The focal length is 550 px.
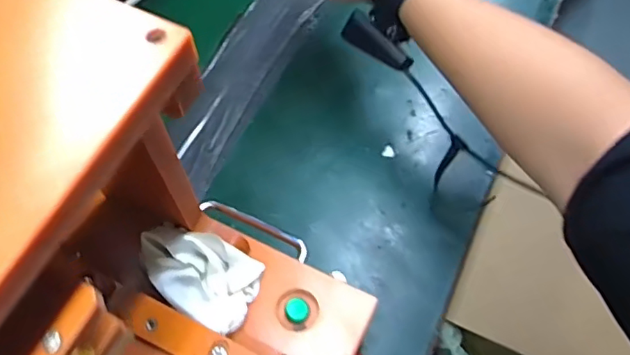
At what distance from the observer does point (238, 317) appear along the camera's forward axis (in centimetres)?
36.6

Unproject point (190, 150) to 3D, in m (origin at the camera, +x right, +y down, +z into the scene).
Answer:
(-0.133, -0.029, 0.587)

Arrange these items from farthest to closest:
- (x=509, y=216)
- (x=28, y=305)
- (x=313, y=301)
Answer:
(x=509, y=216) > (x=313, y=301) > (x=28, y=305)

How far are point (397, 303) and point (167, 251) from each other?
237mm

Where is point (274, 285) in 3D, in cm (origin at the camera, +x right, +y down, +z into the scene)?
(-3.0, 7.8, 39.9)

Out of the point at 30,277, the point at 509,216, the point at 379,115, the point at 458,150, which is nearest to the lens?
the point at 30,277

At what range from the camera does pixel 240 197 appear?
564 mm

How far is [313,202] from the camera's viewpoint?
56.0cm

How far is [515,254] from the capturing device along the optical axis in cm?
72.8

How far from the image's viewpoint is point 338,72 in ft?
2.069

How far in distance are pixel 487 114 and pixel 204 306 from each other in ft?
0.835

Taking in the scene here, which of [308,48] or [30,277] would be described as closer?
[30,277]

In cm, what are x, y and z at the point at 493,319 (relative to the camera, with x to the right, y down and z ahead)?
(24.7, 19.6, 75.8)

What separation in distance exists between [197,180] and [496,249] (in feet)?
1.372

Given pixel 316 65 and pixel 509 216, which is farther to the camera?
pixel 509 216

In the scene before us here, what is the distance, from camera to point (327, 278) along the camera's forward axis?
0.400 metres

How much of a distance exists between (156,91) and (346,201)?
1.260 ft

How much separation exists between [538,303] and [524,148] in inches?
15.70

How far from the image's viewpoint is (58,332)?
19.8 cm

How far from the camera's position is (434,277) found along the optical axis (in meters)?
0.527

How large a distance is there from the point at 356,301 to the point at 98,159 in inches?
9.99

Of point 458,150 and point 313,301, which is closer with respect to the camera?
point 313,301

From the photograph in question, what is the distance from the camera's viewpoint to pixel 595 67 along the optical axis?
0.364 metres
